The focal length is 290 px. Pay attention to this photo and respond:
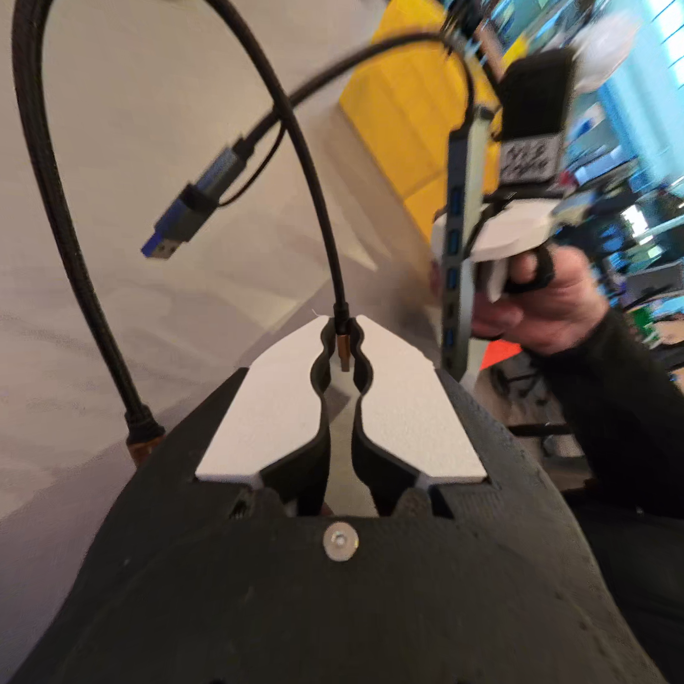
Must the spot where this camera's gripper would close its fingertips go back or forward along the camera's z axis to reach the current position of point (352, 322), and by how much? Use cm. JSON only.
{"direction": "back", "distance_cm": 2.4}

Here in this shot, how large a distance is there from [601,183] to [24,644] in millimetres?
3363

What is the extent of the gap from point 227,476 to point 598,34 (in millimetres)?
1910

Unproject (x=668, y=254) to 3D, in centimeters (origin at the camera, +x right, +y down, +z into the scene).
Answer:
(495.3, -132.8, 435.8)

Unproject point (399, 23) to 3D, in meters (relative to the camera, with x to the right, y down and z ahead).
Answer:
(0.050, -0.281, 0.253)

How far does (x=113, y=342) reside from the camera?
0.089 metres

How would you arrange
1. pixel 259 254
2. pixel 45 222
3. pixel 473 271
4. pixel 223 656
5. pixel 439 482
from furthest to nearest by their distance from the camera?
pixel 259 254 → pixel 473 271 → pixel 45 222 → pixel 439 482 → pixel 223 656

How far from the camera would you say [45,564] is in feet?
0.299

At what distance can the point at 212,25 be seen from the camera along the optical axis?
225mm

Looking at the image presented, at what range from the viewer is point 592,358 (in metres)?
0.271

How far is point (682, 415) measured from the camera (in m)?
0.281

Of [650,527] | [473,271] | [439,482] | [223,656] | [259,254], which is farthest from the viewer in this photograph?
[650,527]

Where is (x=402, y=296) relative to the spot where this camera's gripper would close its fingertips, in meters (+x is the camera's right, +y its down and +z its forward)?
(0.059, -0.035, 0.139)

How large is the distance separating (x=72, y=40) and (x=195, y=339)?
0.171m

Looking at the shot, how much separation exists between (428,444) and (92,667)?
6.5cm

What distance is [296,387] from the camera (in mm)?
86

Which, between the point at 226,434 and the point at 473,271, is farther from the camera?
the point at 473,271

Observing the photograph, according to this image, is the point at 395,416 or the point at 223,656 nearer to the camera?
the point at 223,656

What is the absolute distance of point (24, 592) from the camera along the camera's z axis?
8.7 cm

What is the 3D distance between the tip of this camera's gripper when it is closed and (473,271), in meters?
0.083

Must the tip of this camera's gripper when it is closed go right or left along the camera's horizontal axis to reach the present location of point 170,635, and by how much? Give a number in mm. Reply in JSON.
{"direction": "left", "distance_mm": 24}

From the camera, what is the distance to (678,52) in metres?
3.911

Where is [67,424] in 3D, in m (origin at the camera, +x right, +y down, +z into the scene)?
(-0.100, 0.030, 0.104)

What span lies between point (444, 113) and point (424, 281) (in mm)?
157

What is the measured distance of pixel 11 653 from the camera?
0.269ft

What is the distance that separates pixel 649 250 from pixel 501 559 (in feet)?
21.088
